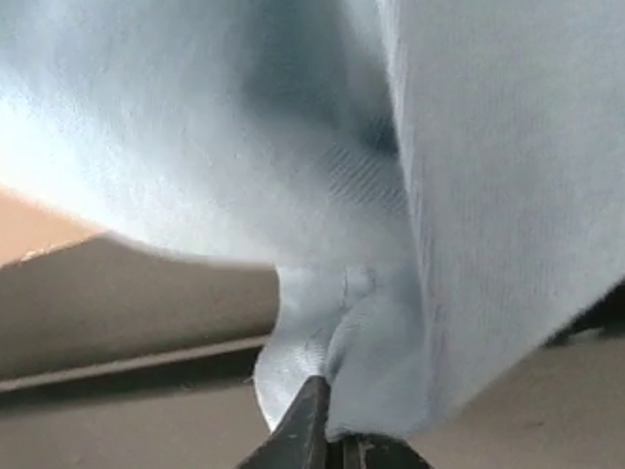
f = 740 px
Which is at less depth: the point at [152, 269] or the point at [214, 72]? Answer: The point at [214, 72] is closer.
So is the point at [181, 94] further from the camera than 50 mm, would you say? (yes/no) Answer: Yes
how far away is the point at [366, 105] from the camera in this shot Answer: Its depth is about 84 mm.
Less than 200 mm between the lens and the point at [222, 40]? (yes/no) Answer: Yes
I'm checking: the point at [181, 42] further than 100 mm from the camera? (yes/no) Answer: No
How far is the point at [213, 81] from where the picture was taken? Answer: Somewhere near 80 mm.
